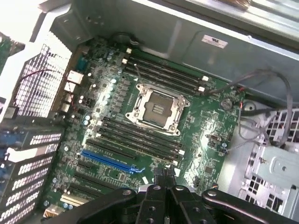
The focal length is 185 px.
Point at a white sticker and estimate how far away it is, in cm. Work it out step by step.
Position in the image: (215, 42)
Edge pixels: (202, 37), (225, 45)
Size in pixels = √((225 - 202)² + (45 - 37)²) = 24 px
Real size ≈ 3.1 cm
Distance from the camera = focal length · real size / size in pixels = 185 · 3.1 / 24 = 23.9 cm
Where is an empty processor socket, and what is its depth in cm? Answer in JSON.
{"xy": [156, 108], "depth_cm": 33.1}
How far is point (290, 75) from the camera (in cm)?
23.9
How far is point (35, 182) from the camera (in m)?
0.281
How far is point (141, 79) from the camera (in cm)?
33.6
